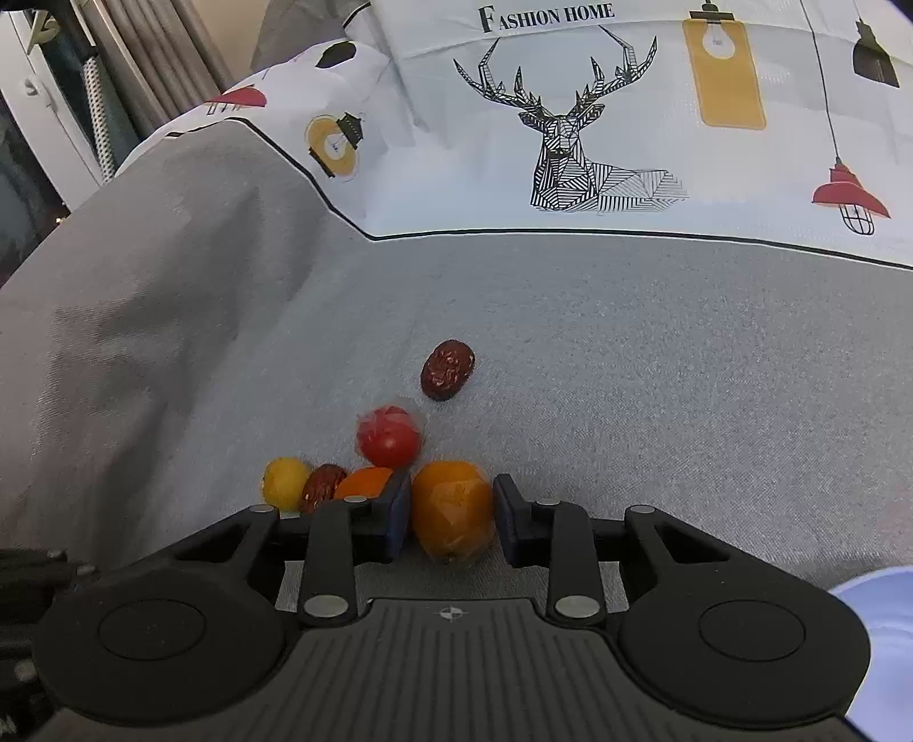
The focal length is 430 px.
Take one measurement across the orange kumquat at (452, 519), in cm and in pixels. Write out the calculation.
Real span ≈ 3.7 cm
Endpoints: (452, 460), (452, 559)
Apparent span = 559 - 460 = 99 px
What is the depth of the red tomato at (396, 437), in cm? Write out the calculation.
Real span ≈ 3.1 cm
Endpoints: (356, 437), (421, 437)
Apparent span = 421 - 356 = 65 px
Distance = focal length * real span / apparent span = 430 * 3.1 / 65 = 20.5 cm
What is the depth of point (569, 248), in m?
0.275
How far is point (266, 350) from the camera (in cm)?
29.1
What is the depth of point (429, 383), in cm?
21.9
